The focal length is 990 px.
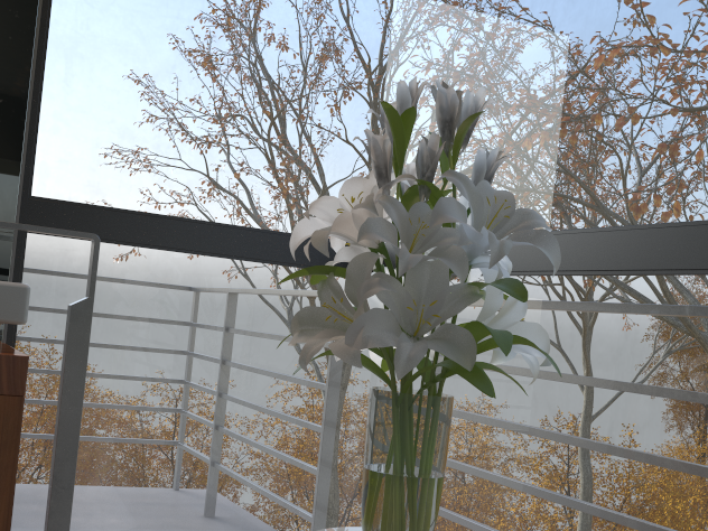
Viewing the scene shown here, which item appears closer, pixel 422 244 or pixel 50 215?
pixel 422 244

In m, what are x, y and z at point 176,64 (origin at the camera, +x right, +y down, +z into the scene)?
(-0.93, -1.05, 5.25)

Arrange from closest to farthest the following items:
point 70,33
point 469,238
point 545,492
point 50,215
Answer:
point 469,238, point 50,215, point 70,33, point 545,492

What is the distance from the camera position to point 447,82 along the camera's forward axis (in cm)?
2214

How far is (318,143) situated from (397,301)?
13.6ft

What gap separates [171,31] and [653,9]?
2.45 metres

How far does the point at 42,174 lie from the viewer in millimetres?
4803

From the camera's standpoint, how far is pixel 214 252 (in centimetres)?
270

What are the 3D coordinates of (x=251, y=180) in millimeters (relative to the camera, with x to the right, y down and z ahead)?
(-552, -453, 5355)

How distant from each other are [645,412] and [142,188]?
271cm

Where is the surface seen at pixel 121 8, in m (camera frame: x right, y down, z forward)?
(-1.18, -1.30, 5.06)

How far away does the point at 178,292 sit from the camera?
5145 mm

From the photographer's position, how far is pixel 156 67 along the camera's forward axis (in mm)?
5169

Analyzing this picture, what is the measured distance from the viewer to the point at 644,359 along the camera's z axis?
12.2ft

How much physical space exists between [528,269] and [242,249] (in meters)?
0.89

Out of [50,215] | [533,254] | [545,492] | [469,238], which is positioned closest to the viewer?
[469,238]

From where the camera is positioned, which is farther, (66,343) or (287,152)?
(287,152)

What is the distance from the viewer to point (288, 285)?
5.35 meters

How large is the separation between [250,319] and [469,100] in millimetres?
3727

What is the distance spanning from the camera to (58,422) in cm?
223

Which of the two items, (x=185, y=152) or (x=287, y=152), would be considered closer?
(x=185, y=152)

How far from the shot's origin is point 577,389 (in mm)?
3992

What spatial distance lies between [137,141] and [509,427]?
9.65 ft
